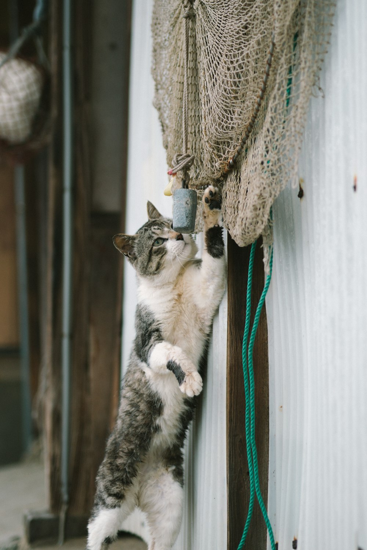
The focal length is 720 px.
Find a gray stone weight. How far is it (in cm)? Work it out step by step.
Pixel: (184, 210)
Opposite edges: (184, 233), (185, 189)
Span in the image = sqrt((185 - 184)**2 + (233 - 189)**2) = 44 px
Actual span ~ 6.2 cm
Distance from the camera = focal length * actual span / span in the image = 720 * 6.2 / 44 = 101.5 cm
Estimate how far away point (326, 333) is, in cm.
95.1
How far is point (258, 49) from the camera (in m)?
0.92
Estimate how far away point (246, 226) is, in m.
0.95
